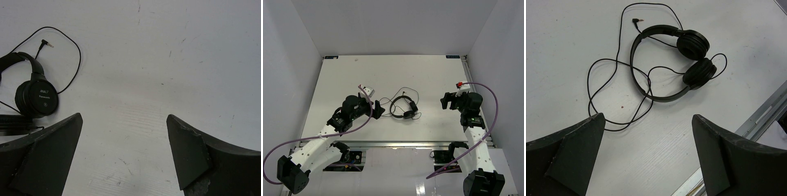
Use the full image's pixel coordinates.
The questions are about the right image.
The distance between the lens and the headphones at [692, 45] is 32.0 centimetres.
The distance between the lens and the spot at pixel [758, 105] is 39.3 centimetres.
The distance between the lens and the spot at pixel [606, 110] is 30.4 centimetres.
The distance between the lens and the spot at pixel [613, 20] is 35.6 centimetres.
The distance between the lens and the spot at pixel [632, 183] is 28.2 centimetres.
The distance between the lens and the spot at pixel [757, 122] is 37.8 centimetres.
